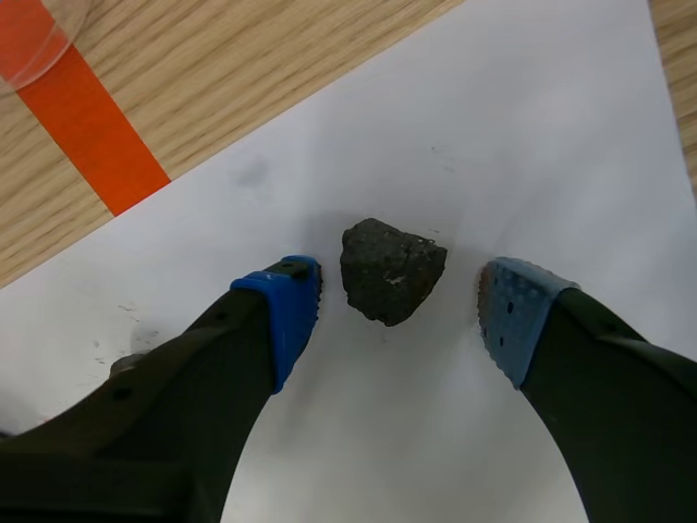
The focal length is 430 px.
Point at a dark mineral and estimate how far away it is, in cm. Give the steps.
Position in the image: (392, 270)
Edges: (340, 257), (431, 291)
Size in the image = √((431 − 340)² + (291 − 257)²) = 97 px
True size ≈ 2.4 cm
Distance from the camera = focal length × true size ÷ size in the image = 430 × 2.4 ÷ 97 = 10.6 cm
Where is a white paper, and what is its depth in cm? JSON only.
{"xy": [523, 131], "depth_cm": 10.0}
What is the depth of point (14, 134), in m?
0.10
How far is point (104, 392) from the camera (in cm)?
7.3
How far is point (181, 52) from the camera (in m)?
0.10
